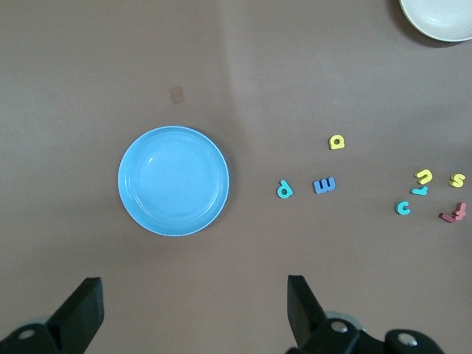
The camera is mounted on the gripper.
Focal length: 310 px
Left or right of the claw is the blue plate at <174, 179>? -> Left.
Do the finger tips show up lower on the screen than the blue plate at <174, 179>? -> Yes.
